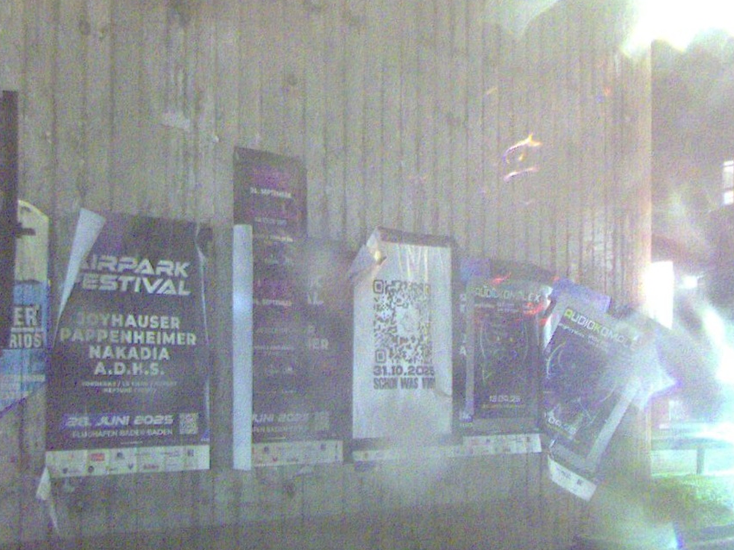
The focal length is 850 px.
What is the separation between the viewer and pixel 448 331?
3.74 metres

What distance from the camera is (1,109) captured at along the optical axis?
8.27 ft

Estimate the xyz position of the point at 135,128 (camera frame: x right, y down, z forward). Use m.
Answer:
(-0.78, -0.47, 2.84)

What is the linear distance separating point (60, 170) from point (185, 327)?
66cm

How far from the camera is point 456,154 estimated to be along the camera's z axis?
389 cm

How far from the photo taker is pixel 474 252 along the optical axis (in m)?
3.88

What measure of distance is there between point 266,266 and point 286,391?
0.46 metres

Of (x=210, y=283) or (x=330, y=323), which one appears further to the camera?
(x=330, y=323)

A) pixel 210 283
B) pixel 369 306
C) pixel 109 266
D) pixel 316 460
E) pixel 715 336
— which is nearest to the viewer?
pixel 109 266

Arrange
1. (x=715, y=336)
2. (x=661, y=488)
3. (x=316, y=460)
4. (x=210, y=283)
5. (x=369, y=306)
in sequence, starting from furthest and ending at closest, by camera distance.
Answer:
(x=715, y=336), (x=661, y=488), (x=369, y=306), (x=316, y=460), (x=210, y=283)

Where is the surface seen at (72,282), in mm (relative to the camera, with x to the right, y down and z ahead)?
(-956, 17, 2666)

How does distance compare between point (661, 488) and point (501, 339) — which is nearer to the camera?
point (501, 339)

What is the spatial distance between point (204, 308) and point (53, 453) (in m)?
0.74

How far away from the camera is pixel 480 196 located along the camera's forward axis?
3929 millimetres

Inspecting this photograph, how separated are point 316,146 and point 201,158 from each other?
0.54 m

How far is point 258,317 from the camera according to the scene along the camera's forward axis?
3.10 metres

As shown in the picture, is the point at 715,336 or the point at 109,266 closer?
the point at 109,266

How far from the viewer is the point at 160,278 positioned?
287 cm

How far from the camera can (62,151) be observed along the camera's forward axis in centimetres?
266

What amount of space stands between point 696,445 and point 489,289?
10.5 metres

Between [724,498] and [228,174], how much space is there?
27.1 ft

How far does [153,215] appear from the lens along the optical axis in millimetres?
2846

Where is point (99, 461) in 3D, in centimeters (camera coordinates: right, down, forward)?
(-87, 58, 264)
